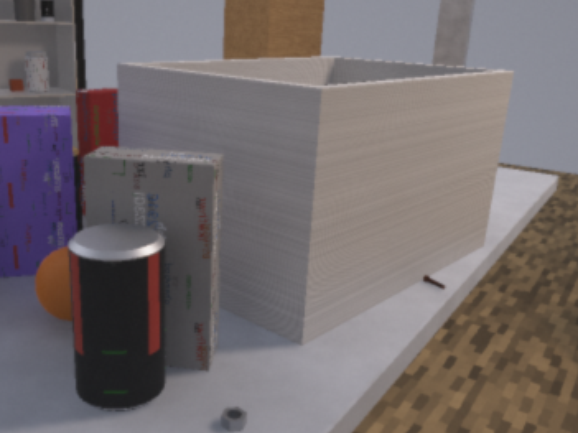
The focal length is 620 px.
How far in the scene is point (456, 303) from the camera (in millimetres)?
703

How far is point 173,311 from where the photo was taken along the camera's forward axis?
0.477 m

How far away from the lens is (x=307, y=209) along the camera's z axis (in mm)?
508

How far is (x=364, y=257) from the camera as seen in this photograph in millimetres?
591

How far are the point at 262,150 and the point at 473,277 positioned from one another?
1.150 ft

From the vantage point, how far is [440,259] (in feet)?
2.393

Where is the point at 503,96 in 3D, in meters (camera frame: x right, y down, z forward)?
(0.249, -0.140, 0.755)

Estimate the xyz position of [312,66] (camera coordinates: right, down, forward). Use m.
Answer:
(0.031, -0.206, 0.863)

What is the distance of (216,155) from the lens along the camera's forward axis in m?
0.470

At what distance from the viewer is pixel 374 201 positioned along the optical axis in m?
0.580

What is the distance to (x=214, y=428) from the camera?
0.422 m

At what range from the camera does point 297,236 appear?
1.708ft

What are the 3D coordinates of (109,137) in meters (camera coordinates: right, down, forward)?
(-0.238, -0.105, 0.811)
